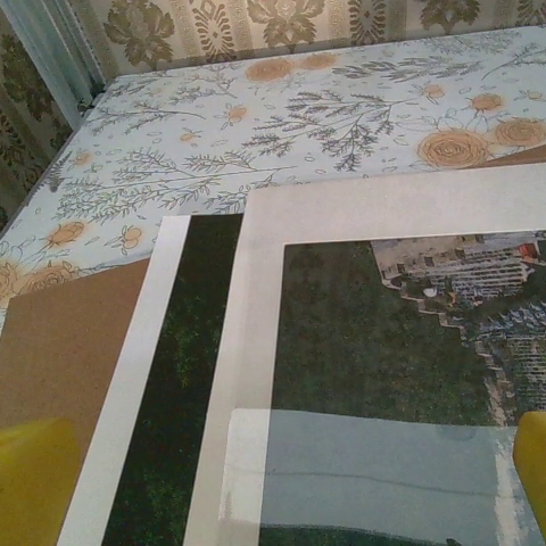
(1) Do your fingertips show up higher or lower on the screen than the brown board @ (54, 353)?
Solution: lower
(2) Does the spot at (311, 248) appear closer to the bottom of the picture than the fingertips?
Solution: no
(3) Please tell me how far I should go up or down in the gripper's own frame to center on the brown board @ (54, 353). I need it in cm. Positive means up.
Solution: -5.1
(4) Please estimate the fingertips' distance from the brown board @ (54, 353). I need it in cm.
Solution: 15.6
